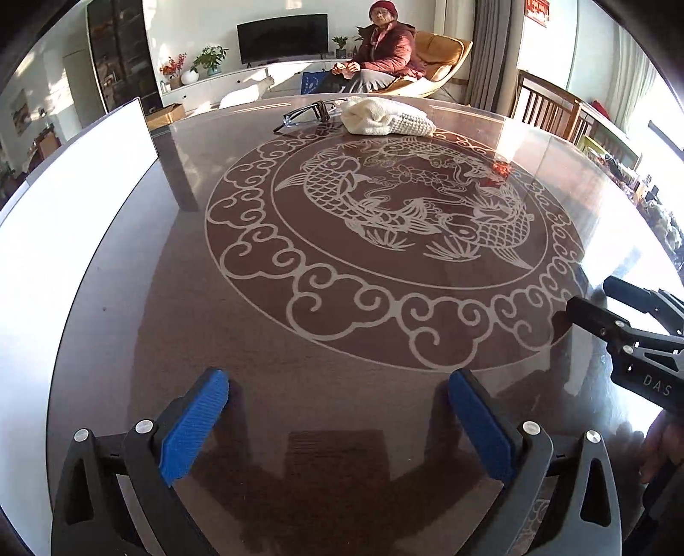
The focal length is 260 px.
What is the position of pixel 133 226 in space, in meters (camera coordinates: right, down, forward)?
(-0.197, -0.072, 0.195)

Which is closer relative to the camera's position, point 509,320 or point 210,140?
point 509,320

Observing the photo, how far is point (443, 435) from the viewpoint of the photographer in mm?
107

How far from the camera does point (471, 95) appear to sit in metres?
1.794

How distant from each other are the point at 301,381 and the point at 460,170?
259 mm

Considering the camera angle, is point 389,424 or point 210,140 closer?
point 389,424

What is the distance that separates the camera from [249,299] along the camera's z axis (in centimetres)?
14.9

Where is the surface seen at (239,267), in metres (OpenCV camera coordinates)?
(-0.062, -0.021, 0.162)

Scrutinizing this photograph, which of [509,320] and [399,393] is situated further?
[509,320]

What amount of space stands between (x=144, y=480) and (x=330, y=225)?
0.581ft

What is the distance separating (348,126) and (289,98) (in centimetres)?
24.6

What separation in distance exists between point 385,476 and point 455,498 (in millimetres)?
37

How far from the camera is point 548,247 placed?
0.178m

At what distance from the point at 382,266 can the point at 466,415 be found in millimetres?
100

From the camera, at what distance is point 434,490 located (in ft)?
0.302

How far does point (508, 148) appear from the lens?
0.304 m

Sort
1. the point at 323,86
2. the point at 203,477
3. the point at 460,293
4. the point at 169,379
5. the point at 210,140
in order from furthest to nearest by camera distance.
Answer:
the point at 323,86 > the point at 210,140 > the point at 460,293 > the point at 169,379 > the point at 203,477

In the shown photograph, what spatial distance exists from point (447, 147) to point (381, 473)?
342 mm

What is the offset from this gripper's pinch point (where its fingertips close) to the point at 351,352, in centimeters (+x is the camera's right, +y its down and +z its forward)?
(0.8, -0.8, 0.1)

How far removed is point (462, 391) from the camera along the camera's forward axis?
0.100m

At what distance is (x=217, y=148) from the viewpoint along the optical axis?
273 millimetres

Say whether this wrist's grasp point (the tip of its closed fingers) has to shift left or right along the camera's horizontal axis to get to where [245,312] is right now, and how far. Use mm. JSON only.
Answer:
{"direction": "left", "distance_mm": 51}

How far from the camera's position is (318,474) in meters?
0.099

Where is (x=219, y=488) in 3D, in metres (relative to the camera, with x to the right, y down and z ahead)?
(-0.054, 0.087, 0.092)

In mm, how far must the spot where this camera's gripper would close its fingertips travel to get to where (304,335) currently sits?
24

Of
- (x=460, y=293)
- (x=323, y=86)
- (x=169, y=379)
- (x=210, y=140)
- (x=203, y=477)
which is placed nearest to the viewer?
(x=203, y=477)

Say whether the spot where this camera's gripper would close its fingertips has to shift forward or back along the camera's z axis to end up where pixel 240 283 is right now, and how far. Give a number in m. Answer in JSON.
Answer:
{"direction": "forward", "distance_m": 0.025}
